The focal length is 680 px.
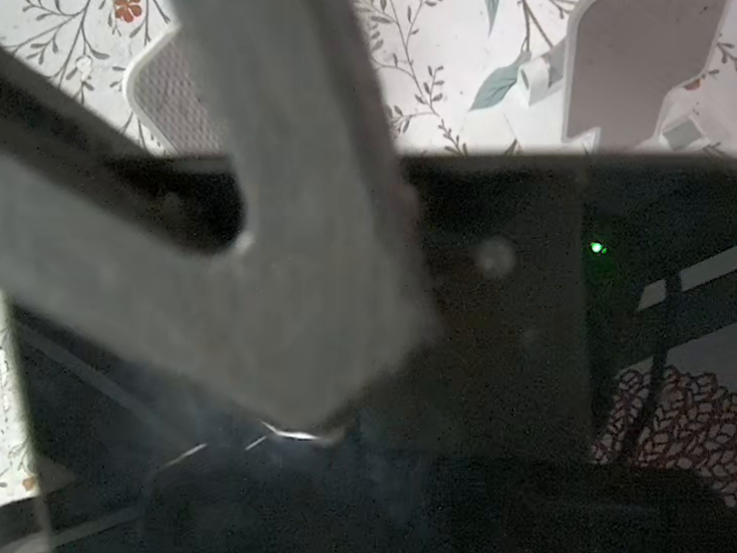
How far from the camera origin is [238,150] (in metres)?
0.048

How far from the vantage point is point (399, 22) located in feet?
1.198

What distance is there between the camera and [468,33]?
35.8 centimetres

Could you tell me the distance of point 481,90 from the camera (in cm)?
34.7

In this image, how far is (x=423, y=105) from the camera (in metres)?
0.349

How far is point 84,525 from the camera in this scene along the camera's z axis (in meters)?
0.068

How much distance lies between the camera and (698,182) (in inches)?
2.11

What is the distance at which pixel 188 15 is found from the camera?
4.6 centimetres

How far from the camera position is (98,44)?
387mm
